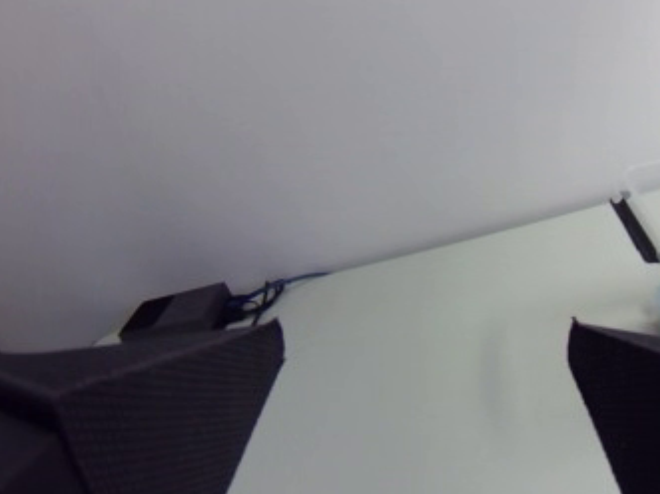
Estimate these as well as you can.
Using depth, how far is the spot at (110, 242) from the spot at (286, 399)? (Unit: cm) Around 58.8 cm
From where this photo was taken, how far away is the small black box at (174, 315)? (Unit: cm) Around 82.1 cm
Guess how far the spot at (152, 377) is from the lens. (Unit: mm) Around 63 mm
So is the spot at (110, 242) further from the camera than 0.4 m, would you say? Yes
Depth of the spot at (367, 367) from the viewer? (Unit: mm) Around 577 mm
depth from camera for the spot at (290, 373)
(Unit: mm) Around 633 mm
